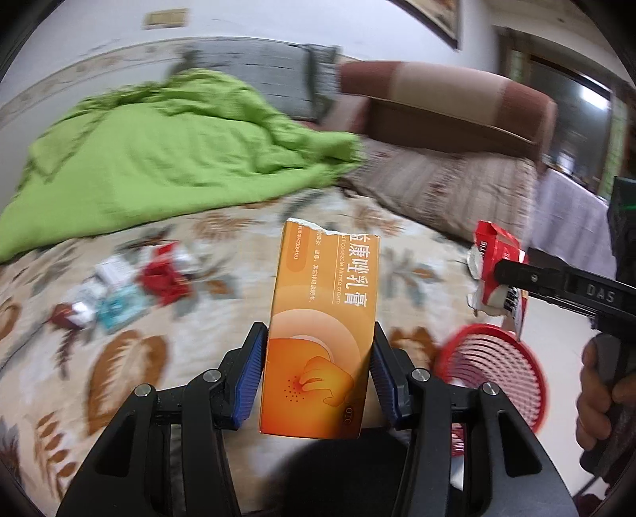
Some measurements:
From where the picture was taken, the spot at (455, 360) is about 310 millimeters away.
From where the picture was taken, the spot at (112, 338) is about 233 millimeters away.
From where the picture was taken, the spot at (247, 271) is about 382 millimeters away.
